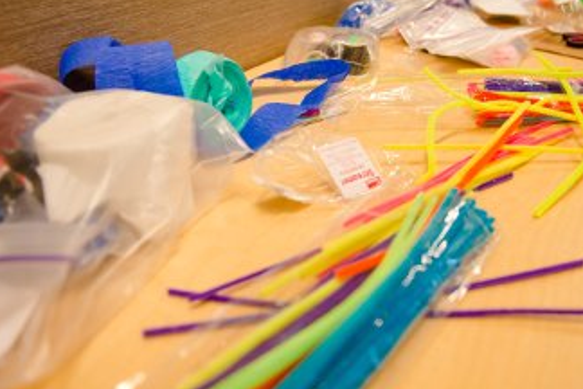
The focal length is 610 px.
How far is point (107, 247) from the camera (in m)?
0.39
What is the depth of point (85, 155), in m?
0.39
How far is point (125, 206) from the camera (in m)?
0.40
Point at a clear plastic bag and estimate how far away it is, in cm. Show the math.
Pixel: (324, 166)
Edge pixels: (254, 161), (412, 179)
Size in pixels = sqrt((412 - 254)^2 + (179 - 161)^2) = 159 px
Real size: about 13.0 cm
Depth = focal length * real size / size in pixels = 610 * 13.0 / 159 = 49.9 cm
